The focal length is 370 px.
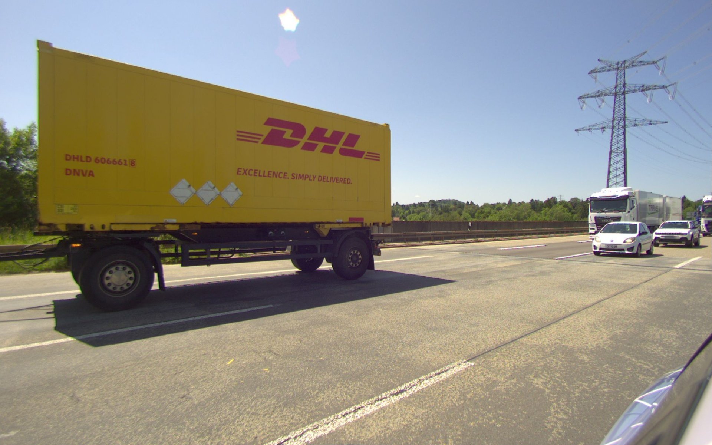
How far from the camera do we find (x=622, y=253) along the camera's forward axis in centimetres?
1664

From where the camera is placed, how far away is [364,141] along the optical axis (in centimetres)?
952

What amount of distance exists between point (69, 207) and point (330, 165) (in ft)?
16.7

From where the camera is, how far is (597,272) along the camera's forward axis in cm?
1016

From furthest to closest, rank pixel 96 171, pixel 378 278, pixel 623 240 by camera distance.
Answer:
pixel 623 240, pixel 378 278, pixel 96 171

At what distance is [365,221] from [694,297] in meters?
6.77

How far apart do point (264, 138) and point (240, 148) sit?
1.98ft

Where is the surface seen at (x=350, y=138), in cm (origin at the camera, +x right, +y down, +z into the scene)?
(-1, -193, 922)

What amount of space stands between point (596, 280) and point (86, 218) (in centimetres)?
1065

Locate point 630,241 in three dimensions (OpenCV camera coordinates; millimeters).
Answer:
(11284, 919, 14885)

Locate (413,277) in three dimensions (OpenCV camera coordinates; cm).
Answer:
(162, 149, 955)

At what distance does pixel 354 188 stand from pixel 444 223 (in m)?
17.9

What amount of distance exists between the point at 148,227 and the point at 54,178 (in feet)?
4.82

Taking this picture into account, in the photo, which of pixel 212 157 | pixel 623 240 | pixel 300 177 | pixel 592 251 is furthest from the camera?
pixel 592 251

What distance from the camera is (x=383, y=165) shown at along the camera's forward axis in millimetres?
9989

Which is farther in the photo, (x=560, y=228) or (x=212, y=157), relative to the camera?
(x=560, y=228)

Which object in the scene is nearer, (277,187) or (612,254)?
(277,187)

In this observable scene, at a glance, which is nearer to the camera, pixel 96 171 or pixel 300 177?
pixel 96 171

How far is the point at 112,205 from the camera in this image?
6.03 meters

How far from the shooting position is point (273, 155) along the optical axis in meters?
7.86

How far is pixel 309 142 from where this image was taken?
8.43m

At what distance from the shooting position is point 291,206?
321 inches

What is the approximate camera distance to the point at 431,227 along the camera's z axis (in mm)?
24993
